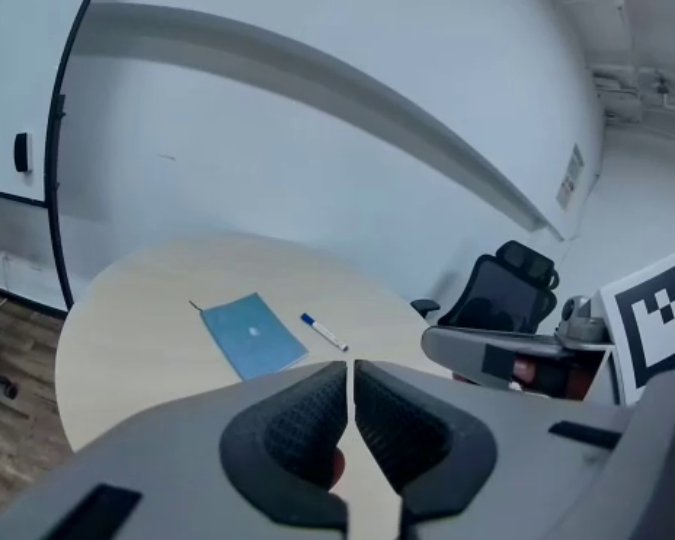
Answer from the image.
In this picture, how far from the camera is the spot at x=483, y=159?
A. 46.5 centimeters
B. 97.2 centimeters

B.

Would you say the spot at x=345, y=56 sits under 40 centimeters away from the camera?
A. No
B. Yes

A.

I'm trying to tell which is farther from the camera, the spot at x=399, y=443 or the spot at x=472, y=315.
A. the spot at x=399, y=443
B. the spot at x=472, y=315

B.

How much distance lies between the spot at x=537, y=143 and the spot at x=335, y=275, point to point?
A. 160.7 centimeters
B. 34.3 centimeters
C. 347.8 centimeters
D. 74.2 centimeters

A.

From the camera, how far is the spot at x=306, y=230?
A. 36.0 centimeters
B. 60.9 centimeters
C. 103.1 centimeters

C.

